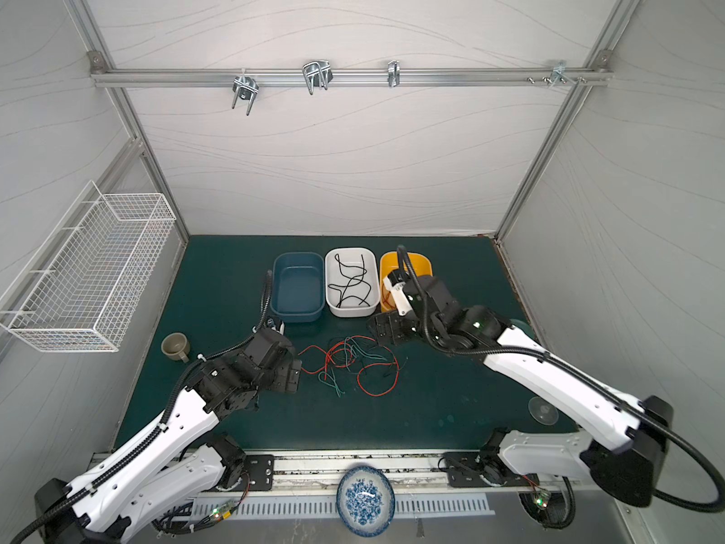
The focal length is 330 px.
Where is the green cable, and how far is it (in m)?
(329, 380), 0.885 m
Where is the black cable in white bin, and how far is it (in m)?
(359, 279), 1.094 m
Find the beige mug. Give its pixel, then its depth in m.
(175, 346), 0.930 m
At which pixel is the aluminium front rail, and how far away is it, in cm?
(291, 471), 76.2 cm
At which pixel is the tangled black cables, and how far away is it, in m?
(324, 398), 0.862 m
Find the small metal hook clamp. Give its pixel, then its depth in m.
(393, 78), 0.793 m
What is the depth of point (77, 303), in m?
0.669
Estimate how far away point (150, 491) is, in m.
0.516
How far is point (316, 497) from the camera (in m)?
0.724
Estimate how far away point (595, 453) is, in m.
0.488
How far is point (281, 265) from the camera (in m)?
1.090
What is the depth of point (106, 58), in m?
0.786
